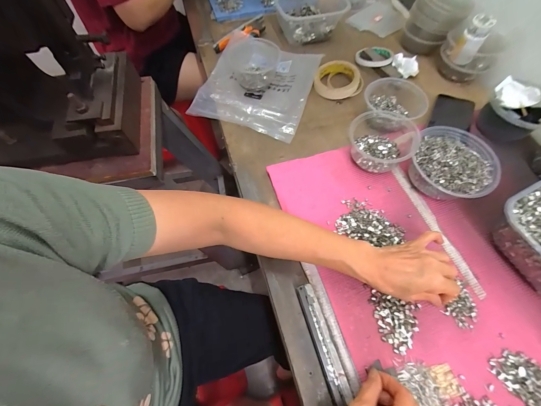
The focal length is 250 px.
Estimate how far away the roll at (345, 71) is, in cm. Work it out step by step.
Endpoints: (313, 81), (362, 81)
Actual size ~ 11.1 cm
Apparent size = 362 - 313 = 49 px
Depth = focal length * actual size / apparent size = 250 * 11.1 / 49 = 56.6 cm
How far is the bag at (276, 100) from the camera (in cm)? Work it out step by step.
Endpoints: (197, 91), (300, 121)
Actual size ~ 24.2 cm
Apparent size = sqrt((300 - 197)**2 + (121 - 91)**2) = 107 px
Depth = focal length * actual size / apparent size = 250 * 24.2 / 107 = 56.5 cm
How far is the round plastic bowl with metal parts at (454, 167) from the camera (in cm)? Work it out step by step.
Endpoints: (408, 168), (500, 168)
Actual size ~ 15.9 cm
Apparent size = 500 - 408 = 92 px
Depth = focal length * actual size / apparent size = 250 * 15.9 / 92 = 43.2 cm
